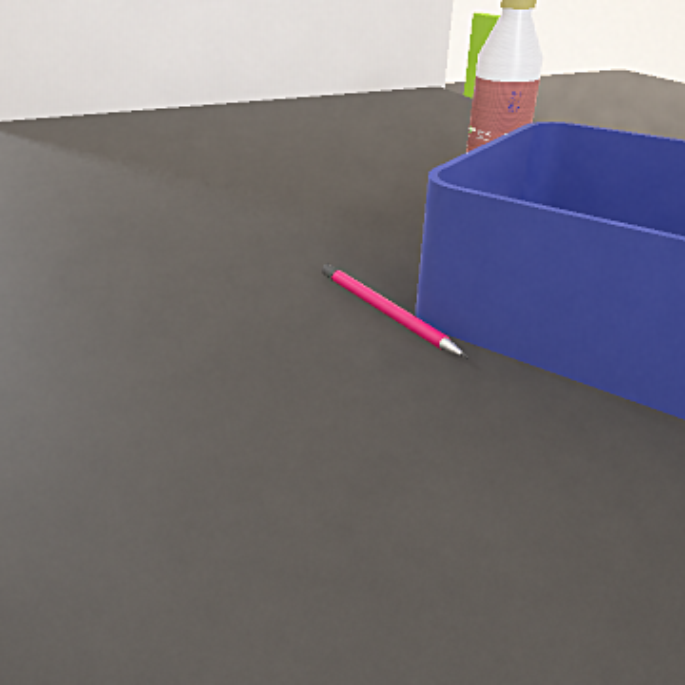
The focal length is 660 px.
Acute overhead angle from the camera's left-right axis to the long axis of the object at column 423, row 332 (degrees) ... 54 degrees
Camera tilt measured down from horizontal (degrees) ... 32 degrees
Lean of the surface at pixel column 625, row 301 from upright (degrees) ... 0 degrees
